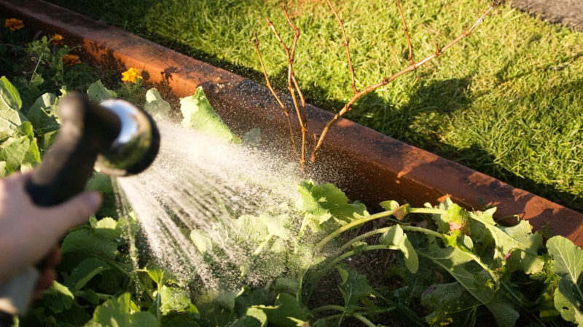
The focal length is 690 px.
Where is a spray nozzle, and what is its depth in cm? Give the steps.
Location: (93, 145)
Endpoints: (26, 188), (147, 114)
Size in pixels = sqrt((147 - 26)^2 + (188 - 114)^2) = 142 px
Real size ≈ 14.4 cm
Depth = focal length * real size / size in pixels = 690 * 14.4 / 142 = 70.0 cm
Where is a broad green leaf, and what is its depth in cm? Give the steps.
Location: (511, 243)
Endpoints: (469, 213), (544, 265)
Size in pixels = sqrt((544 - 469)^2 + (265 - 213)^2) = 91 px
Real size ≈ 14.5 cm
Depth = focal length * real size / size in pixels = 690 * 14.5 / 91 = 109.9 cm
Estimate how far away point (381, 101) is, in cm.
153.5
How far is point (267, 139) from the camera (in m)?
1.39
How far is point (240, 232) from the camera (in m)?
1.07
